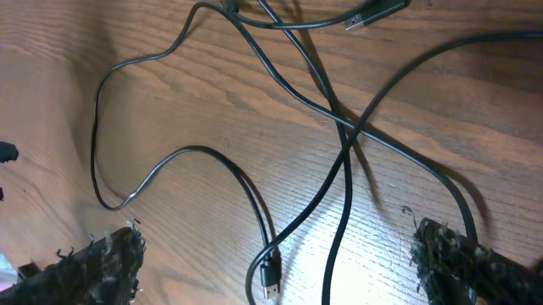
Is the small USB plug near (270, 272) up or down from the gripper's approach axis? down
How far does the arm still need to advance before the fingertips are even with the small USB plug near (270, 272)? 9.5 cm
